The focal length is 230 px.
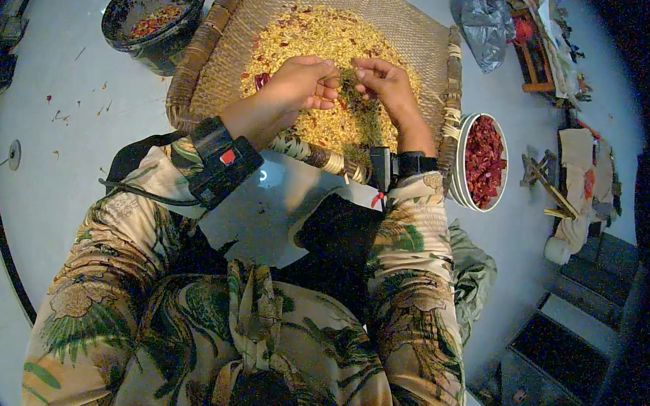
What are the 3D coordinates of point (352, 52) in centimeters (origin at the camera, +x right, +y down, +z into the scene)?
(6.6, -31.6, 41.7)

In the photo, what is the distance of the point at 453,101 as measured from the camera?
46.7 centimetres

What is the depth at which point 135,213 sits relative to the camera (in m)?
0.165

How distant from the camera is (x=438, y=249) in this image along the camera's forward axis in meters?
0.285

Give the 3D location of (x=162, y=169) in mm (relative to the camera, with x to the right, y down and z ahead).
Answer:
(-154, -34, 183)

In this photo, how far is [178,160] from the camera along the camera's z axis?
0.617 ft

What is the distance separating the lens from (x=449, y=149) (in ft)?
1.514

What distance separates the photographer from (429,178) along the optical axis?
0.300 metres

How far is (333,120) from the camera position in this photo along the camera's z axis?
454 mm

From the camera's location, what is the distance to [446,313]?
0.222 metres

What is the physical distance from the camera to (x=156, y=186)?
178 mm

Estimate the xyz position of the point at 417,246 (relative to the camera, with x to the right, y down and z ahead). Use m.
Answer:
(0.125, 0.057, 0.295)
